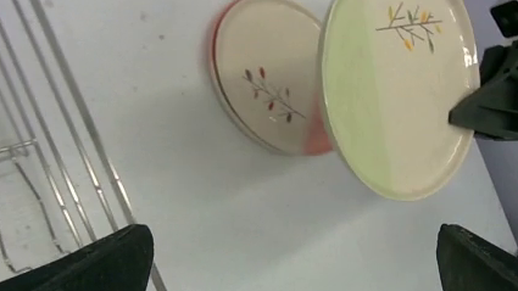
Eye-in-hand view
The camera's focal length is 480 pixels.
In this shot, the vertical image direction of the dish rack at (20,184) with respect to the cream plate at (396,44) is down.
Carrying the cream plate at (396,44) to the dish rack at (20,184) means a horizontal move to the left in the frame.
